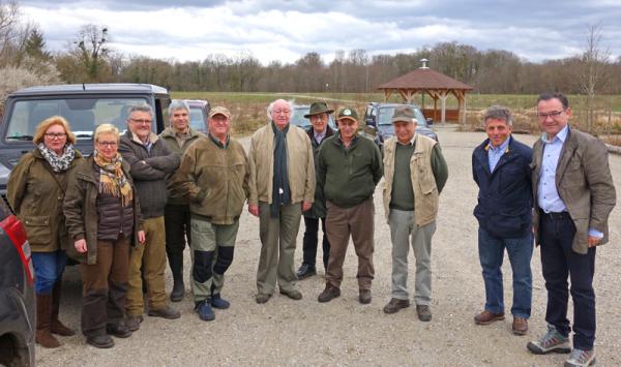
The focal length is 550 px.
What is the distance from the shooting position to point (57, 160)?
4.03 meters

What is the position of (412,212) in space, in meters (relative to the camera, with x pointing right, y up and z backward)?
(0.90, -0.25, -4.85)

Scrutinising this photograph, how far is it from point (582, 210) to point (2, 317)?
3498 millimetres

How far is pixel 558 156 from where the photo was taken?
3863 mm

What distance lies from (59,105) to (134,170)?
193cm

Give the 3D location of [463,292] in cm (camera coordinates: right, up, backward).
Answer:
(152, -108, -550)

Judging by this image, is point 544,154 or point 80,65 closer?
point 544,154

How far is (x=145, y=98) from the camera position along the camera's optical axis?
5.77m

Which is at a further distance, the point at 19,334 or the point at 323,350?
the point at 323,350

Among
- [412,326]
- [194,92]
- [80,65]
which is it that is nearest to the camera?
[412,326]

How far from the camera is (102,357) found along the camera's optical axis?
13.3 feet

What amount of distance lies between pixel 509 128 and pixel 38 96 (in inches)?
179

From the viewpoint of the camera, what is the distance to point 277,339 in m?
4.43

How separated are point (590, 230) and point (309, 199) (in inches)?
96.7

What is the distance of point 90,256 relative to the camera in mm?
3996

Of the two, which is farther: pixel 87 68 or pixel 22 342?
pixel 87 68

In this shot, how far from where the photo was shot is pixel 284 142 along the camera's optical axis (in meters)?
5.08

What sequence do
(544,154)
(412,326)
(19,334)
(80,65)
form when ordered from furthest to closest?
(80,65) → (412,326) → (544,154) → (19,334)

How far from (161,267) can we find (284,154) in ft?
4.84

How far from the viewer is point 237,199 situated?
4.82 meters

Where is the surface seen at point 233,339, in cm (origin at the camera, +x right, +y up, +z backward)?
(-62, -125, -442)

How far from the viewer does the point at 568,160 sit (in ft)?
12.3

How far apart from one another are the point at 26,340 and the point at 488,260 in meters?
3.43
